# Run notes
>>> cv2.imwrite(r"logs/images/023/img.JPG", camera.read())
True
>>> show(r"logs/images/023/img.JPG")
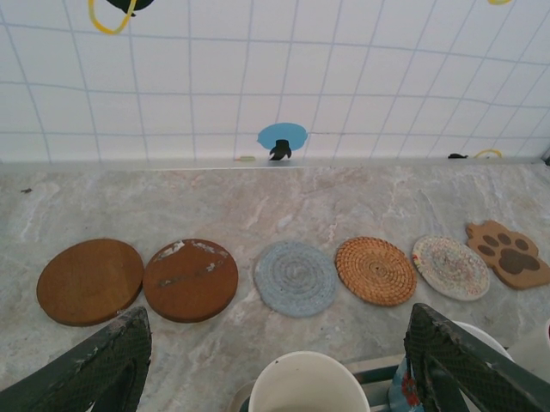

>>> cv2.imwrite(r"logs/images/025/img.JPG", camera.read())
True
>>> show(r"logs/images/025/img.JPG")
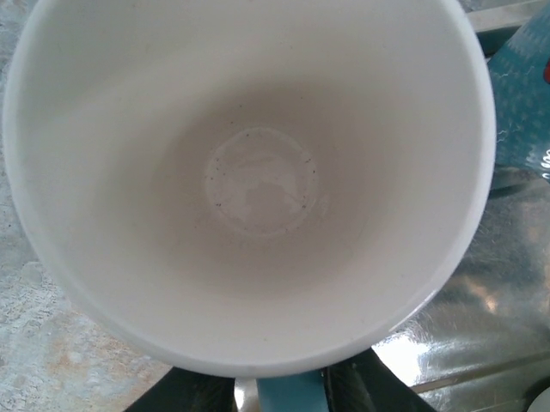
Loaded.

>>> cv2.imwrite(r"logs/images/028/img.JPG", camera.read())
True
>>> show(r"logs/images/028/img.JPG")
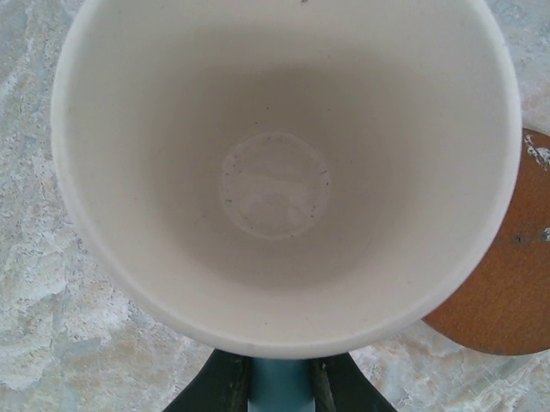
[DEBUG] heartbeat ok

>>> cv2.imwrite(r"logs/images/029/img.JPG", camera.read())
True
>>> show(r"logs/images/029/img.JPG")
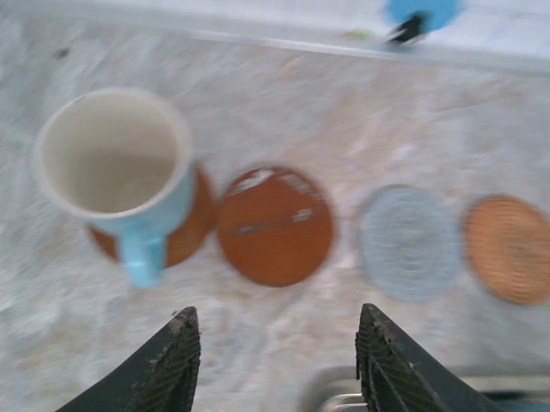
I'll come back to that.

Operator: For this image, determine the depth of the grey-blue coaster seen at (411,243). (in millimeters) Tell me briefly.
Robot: Roughly 314 mm.
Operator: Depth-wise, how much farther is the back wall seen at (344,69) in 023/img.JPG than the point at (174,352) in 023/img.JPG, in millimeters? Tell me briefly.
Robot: 193 mm.
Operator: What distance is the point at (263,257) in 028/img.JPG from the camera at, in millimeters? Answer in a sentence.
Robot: The depth is 124 mm.
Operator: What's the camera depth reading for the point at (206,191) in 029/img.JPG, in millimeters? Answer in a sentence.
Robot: I'd estimate 300 mm.
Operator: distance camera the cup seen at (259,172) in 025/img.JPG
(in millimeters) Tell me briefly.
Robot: About 135 mm from the camera.
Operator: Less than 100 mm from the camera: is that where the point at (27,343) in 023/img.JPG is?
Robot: No
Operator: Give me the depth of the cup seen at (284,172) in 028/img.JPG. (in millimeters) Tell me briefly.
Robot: Approximately 158 mm.
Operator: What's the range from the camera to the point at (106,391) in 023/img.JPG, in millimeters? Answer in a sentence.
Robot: I'd say 77 mm.
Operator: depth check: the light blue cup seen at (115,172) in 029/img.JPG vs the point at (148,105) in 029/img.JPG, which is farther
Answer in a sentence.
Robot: My answer is the light blue cup seen at (115,172) in 029/img.JPG.
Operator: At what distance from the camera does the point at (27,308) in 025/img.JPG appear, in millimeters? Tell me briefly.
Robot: Looks like 154 mm.
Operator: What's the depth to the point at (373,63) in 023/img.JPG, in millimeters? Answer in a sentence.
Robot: Its depth is about 534 mm.
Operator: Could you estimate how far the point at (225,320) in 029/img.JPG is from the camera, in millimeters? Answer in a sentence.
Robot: The point at (225,320) in 029/img.JPG sits about 278 mm away.
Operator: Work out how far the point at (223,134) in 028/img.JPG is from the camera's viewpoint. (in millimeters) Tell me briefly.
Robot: Estimated at 139 mm.
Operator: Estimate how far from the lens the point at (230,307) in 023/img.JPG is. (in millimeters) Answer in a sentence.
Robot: That's 383 mm.
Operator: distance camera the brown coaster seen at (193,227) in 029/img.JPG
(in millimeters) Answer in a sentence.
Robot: The depth is 288 mm.
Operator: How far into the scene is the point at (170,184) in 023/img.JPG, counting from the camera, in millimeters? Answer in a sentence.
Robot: It's about 516 mm away.
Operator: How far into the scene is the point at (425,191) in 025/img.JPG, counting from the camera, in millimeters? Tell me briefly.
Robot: Somewhere near 71 mm.
